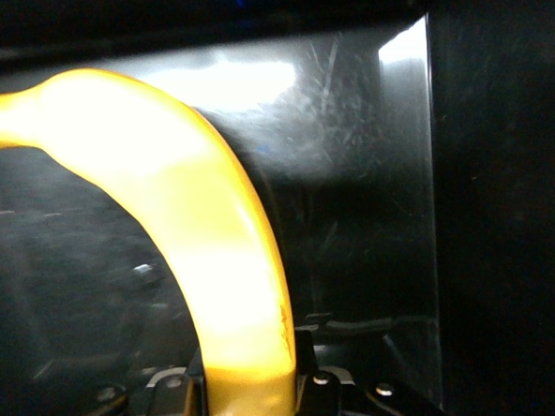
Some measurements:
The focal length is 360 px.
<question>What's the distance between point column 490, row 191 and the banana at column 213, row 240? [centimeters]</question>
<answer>roughly 10.9cm</answer>
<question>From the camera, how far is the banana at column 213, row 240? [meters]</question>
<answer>Looks like 0.105m.</answer>
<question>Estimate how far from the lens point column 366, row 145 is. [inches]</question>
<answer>The camera is 6.9in from point column 366, row 145.</answer>
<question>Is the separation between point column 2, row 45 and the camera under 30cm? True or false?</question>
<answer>True</answer>
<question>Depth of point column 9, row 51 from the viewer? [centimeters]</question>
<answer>15.9cm from the camera.</answer>
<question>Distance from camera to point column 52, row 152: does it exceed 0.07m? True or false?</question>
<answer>True</answer>
